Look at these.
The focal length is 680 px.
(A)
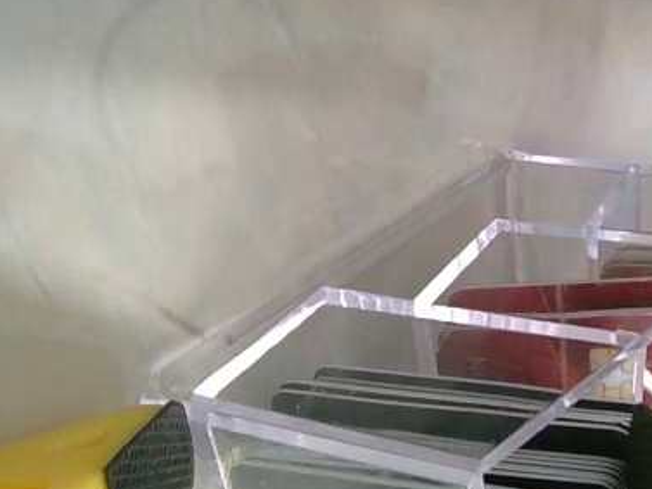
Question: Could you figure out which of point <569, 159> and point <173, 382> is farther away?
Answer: point <569, 159>

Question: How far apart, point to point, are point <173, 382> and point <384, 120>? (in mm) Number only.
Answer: 55

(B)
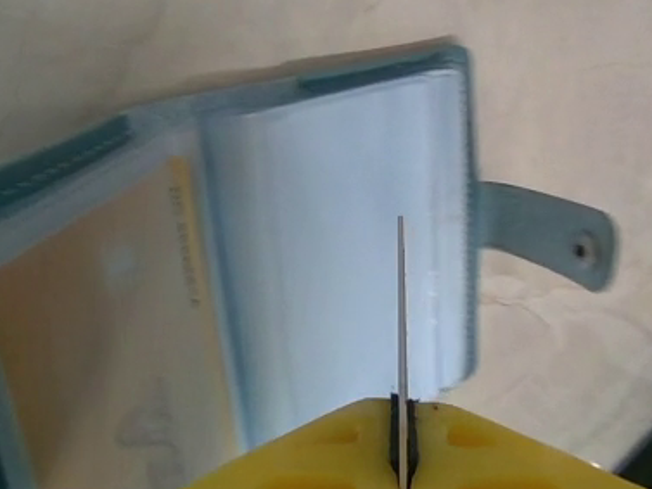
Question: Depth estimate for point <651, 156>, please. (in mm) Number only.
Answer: 272

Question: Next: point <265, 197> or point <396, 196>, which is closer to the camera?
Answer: point <265, 197>

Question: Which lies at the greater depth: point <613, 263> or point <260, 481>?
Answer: point <613, 263>

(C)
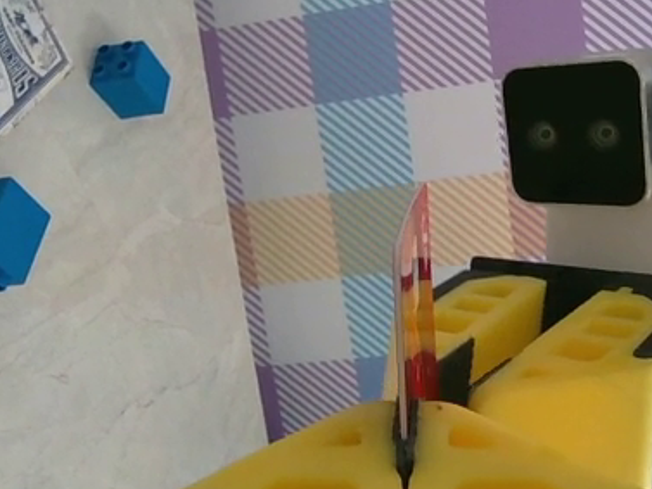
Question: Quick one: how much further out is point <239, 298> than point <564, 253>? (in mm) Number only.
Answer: 445

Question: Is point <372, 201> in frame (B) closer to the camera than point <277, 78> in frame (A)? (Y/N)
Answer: N

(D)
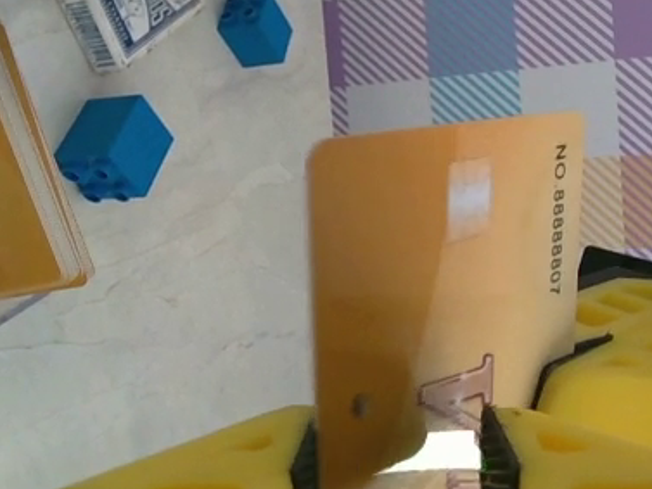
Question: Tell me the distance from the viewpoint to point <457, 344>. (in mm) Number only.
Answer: 97

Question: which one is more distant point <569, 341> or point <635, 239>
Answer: point <635, 239>

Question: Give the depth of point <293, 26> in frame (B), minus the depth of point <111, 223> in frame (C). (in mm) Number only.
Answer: -303

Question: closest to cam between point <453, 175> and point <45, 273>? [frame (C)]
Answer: point <45, 273>

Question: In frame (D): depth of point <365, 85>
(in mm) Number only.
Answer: 682

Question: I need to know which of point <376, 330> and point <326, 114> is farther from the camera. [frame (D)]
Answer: point <326, 114>

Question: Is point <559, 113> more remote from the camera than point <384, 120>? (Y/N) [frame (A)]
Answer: Y

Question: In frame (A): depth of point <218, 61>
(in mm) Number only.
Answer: 93

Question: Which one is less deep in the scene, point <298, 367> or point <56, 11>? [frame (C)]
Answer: point <56, 11>

